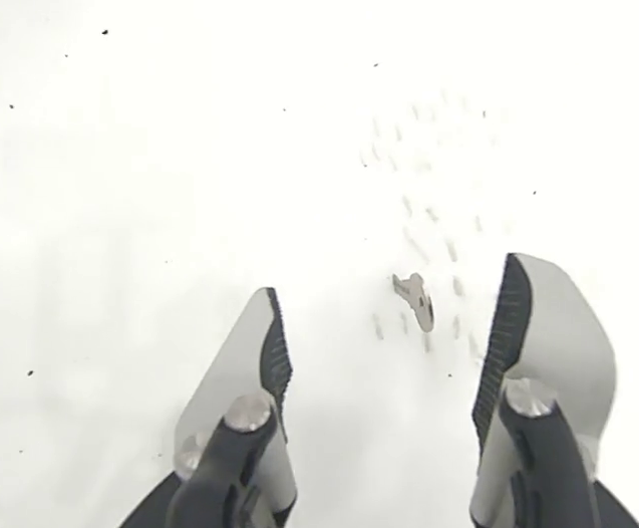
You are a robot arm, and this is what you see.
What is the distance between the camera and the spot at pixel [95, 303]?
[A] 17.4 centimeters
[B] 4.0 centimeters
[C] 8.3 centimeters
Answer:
A
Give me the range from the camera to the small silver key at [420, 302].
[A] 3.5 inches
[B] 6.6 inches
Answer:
B
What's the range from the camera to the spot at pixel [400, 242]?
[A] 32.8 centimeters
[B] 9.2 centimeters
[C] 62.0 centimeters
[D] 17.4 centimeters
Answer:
D
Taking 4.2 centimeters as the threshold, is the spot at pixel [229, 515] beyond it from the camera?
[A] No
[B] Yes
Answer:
B
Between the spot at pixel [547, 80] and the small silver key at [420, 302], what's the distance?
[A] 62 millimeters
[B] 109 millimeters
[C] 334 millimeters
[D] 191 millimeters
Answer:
B
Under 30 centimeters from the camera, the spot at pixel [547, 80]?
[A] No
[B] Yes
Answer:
B
